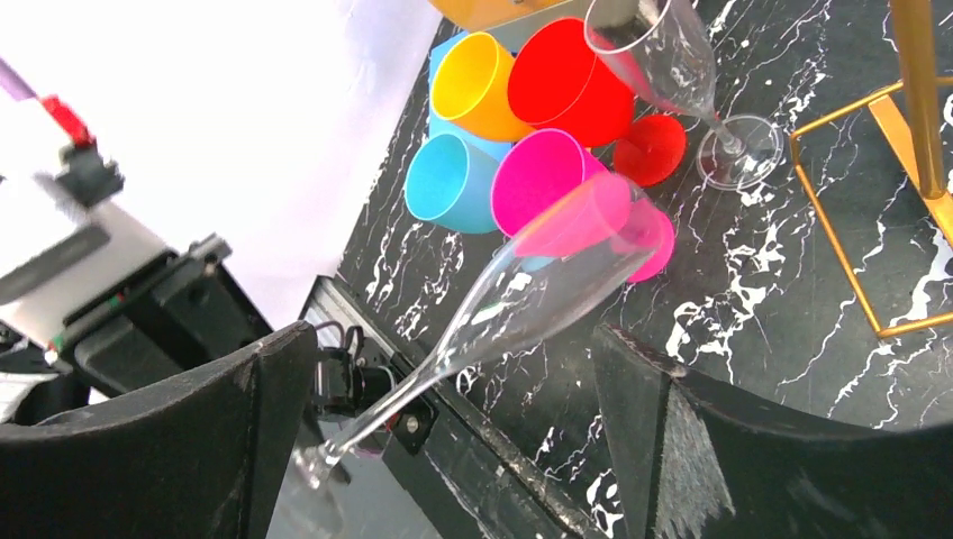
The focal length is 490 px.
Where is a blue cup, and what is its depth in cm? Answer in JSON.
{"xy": [451, 171], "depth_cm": 47.4}
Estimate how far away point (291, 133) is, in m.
0.74
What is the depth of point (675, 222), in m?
0.45
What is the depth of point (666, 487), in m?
0.09
